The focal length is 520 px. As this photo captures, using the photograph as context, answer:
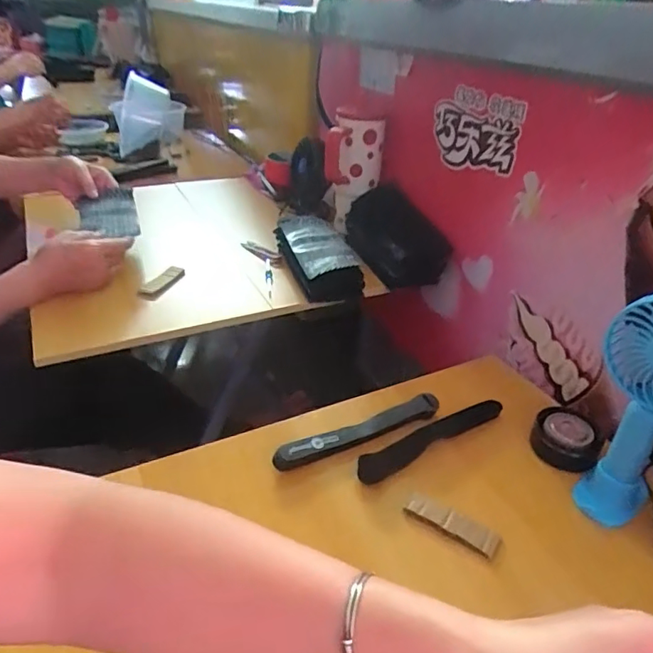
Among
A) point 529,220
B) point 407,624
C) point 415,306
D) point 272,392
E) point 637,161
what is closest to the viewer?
point 407,624

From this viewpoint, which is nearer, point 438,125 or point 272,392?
point 438,125

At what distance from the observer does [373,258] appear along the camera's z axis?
86.2 cm

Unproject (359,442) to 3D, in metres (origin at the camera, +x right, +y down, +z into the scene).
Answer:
(0.036, 0.125, 0.562)

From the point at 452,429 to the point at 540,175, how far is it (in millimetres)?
374

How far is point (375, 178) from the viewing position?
1.02 m

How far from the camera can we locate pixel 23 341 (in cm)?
85.6

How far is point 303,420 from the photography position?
59.8cm

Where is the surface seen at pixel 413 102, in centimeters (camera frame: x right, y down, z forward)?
(16.9, -43.4, 99.8)

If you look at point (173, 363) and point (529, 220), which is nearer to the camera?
point (529, 220)

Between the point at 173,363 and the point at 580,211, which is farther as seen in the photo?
the point at 173,363

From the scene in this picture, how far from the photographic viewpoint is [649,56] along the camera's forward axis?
1014mm

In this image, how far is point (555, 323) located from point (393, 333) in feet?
1.15

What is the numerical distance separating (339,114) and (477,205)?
391mm

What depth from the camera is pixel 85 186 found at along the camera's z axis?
1.11m

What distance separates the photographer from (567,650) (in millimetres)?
224

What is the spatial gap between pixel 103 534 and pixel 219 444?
1.050 ft

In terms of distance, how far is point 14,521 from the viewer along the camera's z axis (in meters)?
0.24

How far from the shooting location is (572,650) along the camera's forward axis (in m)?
0.22

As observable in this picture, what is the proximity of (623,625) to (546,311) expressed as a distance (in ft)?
1.70

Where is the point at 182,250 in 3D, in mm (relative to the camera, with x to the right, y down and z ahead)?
(-402, -214, 1450)

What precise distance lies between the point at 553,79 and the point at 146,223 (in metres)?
1.11

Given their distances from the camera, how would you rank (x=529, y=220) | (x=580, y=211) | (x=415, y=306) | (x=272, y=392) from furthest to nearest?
(x=272, y=392)
(x=415, y=306)
(x=529, y=220)
(x=580, y=211)
